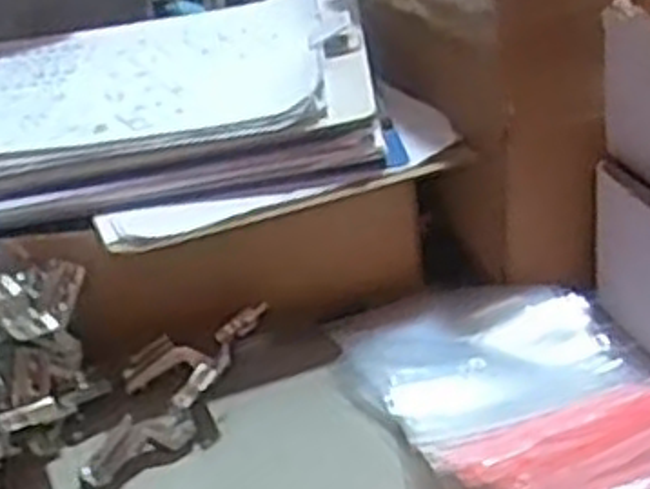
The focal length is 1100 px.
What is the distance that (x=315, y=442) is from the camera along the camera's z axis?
60.3 cm

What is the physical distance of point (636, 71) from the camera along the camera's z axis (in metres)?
0.59

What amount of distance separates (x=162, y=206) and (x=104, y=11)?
314mm

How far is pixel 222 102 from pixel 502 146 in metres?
0.17

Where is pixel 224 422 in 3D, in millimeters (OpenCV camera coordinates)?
(-58, 103, 637)

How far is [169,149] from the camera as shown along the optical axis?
2.146 feet

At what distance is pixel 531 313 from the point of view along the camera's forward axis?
65.7 centimetres

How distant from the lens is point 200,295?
66.2 cm

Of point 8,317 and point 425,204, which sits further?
point 425,204

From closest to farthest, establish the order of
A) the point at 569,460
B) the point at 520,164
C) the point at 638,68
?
the point at 569,460
the point at 638,68
the point at 520,164

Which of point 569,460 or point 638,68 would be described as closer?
point 569,460

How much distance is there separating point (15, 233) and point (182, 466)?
163mm

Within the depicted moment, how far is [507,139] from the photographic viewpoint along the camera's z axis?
65.1 cm

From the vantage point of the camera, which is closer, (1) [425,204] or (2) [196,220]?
(2) [196,220]

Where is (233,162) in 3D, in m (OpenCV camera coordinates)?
(-0.053, -0.047, 0.652)

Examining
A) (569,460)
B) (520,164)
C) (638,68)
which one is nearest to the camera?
(569,460)

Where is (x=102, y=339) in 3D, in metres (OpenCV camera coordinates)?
(-0.128, 0.055, 0.650)

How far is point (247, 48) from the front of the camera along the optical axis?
0.76 metres

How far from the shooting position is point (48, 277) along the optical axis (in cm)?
64.1

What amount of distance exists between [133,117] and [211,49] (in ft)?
0.34

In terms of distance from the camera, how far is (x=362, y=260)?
684 mm

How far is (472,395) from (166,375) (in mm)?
185

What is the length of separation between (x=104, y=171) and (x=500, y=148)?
0.23m
